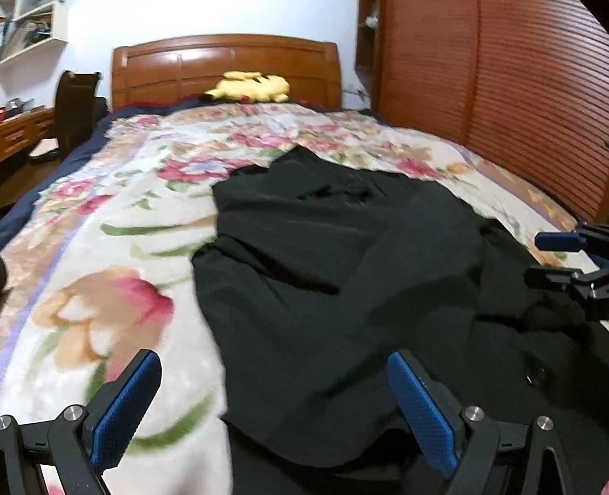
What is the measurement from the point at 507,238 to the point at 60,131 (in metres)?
1.309

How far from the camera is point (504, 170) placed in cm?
68.7

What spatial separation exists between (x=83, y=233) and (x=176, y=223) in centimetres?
14.0

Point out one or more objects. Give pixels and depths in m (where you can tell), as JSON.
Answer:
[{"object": "yellow plush toy", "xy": [250, 87], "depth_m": 1.333}, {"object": "slatted wooden wardrobe", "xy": [490, 79]}, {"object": "large black garment", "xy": [341, 279]}, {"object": "wooden headboard", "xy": [225, 65], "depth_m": 1.385}, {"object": "floral blanket", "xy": [108, 251], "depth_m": 0.278}]

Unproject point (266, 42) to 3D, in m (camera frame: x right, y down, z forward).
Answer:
(-0.186, -1.249, 1.418)

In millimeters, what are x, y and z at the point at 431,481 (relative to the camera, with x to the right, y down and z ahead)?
(77, 127, 111)

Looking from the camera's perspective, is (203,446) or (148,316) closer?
(203,446)

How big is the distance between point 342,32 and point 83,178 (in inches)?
72.12

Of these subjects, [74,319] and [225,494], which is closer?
[225,494]

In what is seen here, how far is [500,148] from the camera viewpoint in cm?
84.4

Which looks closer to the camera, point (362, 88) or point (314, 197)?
point (314, 197)

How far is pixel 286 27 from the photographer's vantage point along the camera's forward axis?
1.439 m

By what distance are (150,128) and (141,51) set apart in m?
0.709

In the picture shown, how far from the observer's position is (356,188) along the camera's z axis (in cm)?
47.2

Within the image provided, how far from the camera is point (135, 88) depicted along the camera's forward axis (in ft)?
4.087

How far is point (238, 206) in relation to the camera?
0.339m

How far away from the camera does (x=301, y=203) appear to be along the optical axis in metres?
0.355

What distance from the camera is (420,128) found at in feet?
4.085
